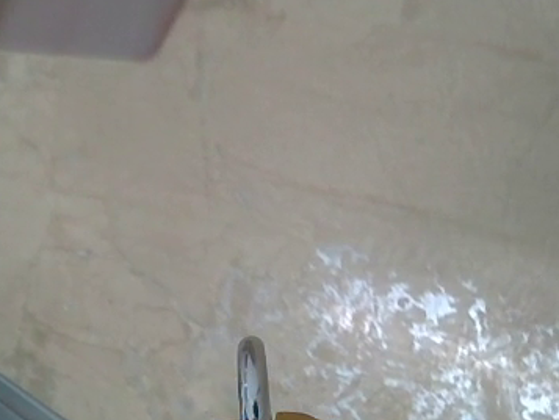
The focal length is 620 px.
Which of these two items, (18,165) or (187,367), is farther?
(18,165)

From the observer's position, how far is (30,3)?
190 mm

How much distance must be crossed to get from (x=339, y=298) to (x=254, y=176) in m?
0.053

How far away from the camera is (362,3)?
18.4 cm

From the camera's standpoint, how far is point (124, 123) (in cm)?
26.3

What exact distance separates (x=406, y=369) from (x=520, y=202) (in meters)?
0.062

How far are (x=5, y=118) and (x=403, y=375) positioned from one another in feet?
0.830

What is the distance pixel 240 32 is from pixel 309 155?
5.2cm

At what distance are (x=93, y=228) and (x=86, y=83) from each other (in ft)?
0.217

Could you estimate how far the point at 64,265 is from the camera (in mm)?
307

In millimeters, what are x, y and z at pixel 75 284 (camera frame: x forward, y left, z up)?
(303, 101, -37)

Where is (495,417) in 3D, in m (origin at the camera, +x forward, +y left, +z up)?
(0.173, -0.061, -0.058)

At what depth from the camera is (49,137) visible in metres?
0.302

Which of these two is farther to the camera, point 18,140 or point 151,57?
point 18,140

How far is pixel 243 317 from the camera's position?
9.09 inches

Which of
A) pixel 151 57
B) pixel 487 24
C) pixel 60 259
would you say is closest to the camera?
pixel 487 24

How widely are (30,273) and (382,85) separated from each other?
23.4cm

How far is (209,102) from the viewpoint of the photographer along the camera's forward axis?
0.753 feet

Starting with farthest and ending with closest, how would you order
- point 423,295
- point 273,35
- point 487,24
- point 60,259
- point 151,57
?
point 60,259 > point 151,57 > point 273,35 > point 423,295 > point 487,24

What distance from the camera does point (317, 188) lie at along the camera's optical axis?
0.666 feet

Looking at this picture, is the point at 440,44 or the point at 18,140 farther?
the point at 18,140

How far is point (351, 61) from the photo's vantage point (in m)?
0.189

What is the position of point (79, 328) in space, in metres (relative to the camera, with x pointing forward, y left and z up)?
(0.307, 0.101, -0.060)
